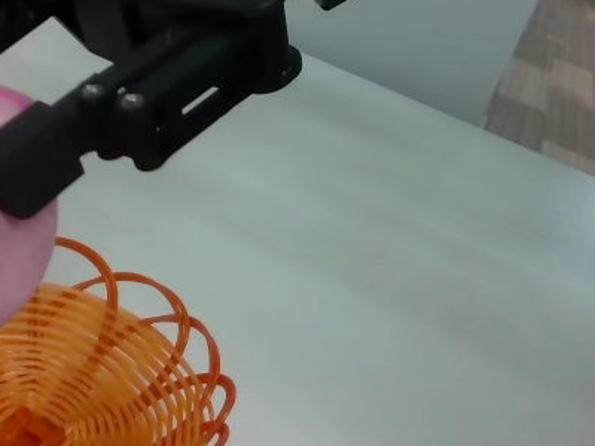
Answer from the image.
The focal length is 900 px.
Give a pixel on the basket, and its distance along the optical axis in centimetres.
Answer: 37,439, 29.4 centimetres
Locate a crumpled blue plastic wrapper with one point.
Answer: I'd need a view that shows the crumpled blue plastic wrapper, and this one doesn't.
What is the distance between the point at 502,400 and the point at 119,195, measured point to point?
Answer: 21.7 centimetres.
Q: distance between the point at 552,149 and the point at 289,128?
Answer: 258.2 centimetres.
